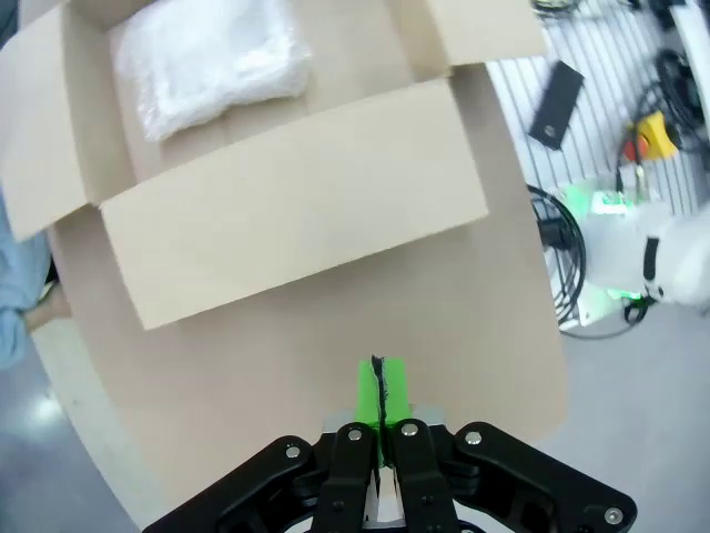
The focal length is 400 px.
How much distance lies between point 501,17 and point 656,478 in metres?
2.320

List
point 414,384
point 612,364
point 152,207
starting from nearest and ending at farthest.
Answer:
point 152,207
point 414,384
point 612,364

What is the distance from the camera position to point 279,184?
1.084ft

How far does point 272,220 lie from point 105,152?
218mm

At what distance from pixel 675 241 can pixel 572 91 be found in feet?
1.024

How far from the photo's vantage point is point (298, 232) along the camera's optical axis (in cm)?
33.6

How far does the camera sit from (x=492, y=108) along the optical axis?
0.422 metres

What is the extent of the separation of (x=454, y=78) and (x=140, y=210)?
362 mm

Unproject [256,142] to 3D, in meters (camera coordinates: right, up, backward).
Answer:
(-0.083, 0.109, -0.325)

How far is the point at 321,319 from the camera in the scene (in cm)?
45.3

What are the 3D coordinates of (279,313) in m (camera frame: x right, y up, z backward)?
(-0.085, -0.048, -0.450)

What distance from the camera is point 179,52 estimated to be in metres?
0.341

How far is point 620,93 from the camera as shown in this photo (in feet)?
1.834

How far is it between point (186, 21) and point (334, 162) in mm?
228

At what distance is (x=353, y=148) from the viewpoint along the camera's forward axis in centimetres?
32.8

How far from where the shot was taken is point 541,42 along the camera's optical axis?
12.67 inches

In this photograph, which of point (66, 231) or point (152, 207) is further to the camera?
point (66, 231)

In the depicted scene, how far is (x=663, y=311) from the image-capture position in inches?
51.68

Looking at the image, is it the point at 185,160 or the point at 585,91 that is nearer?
the point at 185,160

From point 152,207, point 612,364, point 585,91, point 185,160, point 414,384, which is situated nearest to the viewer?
point 152,207

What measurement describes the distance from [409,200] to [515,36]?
19.7 centimetres

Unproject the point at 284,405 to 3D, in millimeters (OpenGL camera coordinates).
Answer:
(-85, -164, -468)
